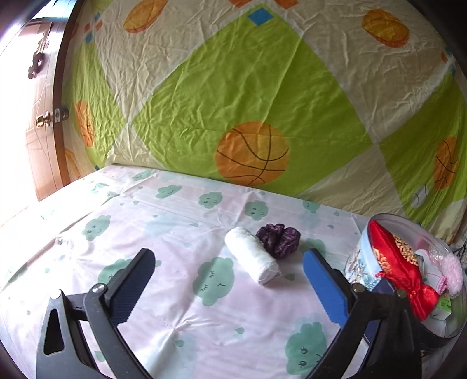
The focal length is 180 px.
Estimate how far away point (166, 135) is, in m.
0.37
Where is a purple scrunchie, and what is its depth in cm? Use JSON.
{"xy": [279, 241], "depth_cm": 21.9}
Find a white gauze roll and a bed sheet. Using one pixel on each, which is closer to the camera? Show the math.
White gauze roll: at (248, 250), depth ≈ 19.8 cm
Bed sheet: at (201, 319), depth ≈ 14.1 cm
Comparison: 14.1 < 19.8
Closer: bed sheet
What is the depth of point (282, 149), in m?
0.32
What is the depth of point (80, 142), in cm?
47.8
